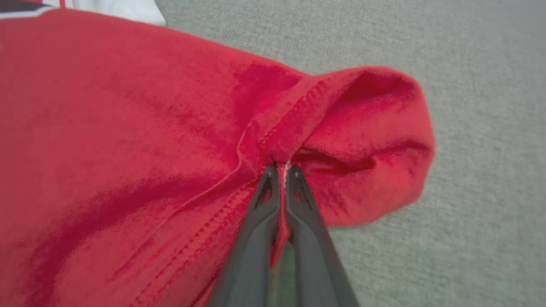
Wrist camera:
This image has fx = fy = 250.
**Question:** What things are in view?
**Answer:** Red fabric, dark gripper fingers, grey surface, white item at the edge

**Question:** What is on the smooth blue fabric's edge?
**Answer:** The fabric is red, with stitching along its edge.

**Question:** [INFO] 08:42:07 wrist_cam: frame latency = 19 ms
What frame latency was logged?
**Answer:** The logged frame latency was 19 ms.

**Question:** Would the spot at (456, 0) be more than 40 cm from the camera in this shot? Write 1 for yes and 0 for no.
**Answer:** 0

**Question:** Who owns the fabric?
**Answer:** I can't tell from the photo who owns it.

